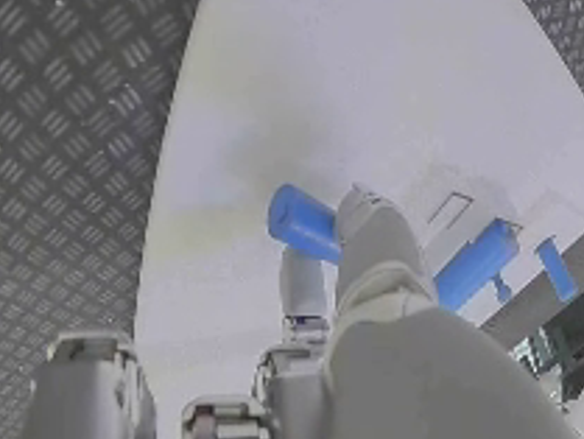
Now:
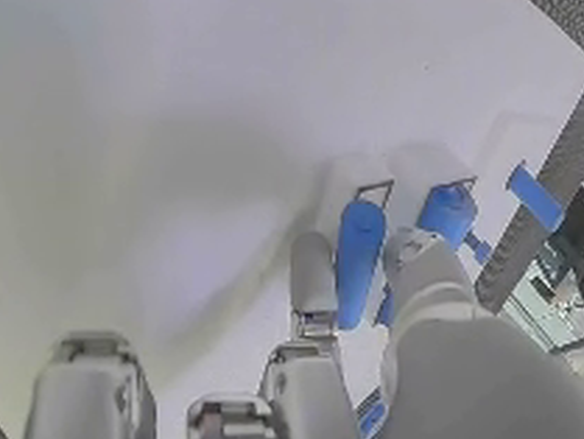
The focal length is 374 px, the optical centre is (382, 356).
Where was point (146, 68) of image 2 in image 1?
[383, 43]
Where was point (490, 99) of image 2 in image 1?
[548, 176]
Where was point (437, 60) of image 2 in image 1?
[526, 131]
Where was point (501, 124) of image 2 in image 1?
[549, 198]
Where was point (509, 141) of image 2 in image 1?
[552, 215]
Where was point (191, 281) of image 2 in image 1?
[330, 194]
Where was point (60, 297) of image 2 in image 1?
[255, 147]
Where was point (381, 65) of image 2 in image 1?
[494, 118]
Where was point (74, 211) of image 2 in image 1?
[299, 97]
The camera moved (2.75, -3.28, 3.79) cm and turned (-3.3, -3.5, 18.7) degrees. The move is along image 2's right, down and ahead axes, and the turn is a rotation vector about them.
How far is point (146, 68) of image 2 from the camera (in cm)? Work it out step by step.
Match in image 1: (383, 43)
Lens distortion: too large to triangulate
Estimated depth ≈ 5.7 cm
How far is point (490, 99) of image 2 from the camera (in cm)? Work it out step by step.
Match in image 1: (548, 176)
Lens distortion: too large to triangulate
Estimated depth ≈ 16.2 cm
